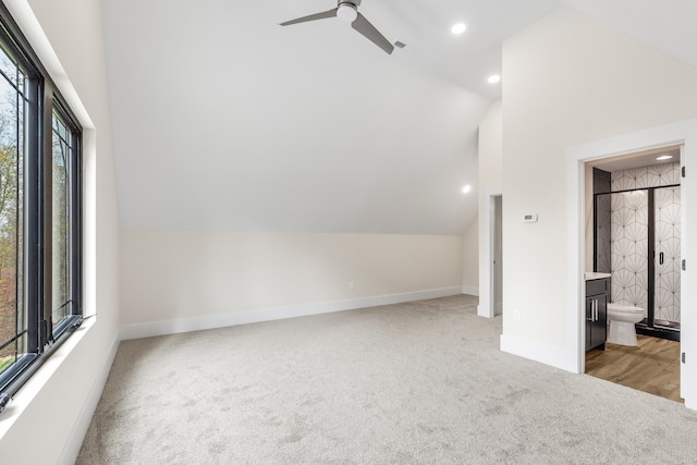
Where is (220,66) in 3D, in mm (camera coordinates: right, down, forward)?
(-1254, -1623, 3346)

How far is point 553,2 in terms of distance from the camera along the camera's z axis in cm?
317

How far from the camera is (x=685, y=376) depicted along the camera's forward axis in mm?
2486

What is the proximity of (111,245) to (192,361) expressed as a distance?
4.60 ft

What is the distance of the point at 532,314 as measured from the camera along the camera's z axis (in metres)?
3.45

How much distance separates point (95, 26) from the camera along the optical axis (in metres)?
2.53

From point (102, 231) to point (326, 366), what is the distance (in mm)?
2289

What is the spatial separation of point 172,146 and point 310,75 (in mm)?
1704

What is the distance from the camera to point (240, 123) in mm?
3834

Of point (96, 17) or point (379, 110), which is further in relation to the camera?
point (379, 110)

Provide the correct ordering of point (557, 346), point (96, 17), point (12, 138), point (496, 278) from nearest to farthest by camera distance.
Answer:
1. point (12, 138)
2. point (96, 17)
3. point (557, 346)
4. point (496, 278)

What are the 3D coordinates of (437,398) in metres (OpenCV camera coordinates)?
(0.67, 1.25, 2.58)

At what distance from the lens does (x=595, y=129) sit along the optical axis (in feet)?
9.94

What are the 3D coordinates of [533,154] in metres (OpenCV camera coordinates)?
(1.88, -0.80, 3.48)

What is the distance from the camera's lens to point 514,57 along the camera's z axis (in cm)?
364

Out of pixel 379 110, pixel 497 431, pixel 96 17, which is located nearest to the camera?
pixel 497 431

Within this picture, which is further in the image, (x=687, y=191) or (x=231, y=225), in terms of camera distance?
(x=231, y=225)

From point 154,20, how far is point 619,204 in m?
6.09

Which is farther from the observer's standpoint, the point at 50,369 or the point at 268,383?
the point at 268,383

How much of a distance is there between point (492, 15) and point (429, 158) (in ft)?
7.77

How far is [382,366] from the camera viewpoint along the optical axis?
3.23 meters

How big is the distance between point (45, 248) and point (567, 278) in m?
3.84

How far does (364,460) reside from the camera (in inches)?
73.1
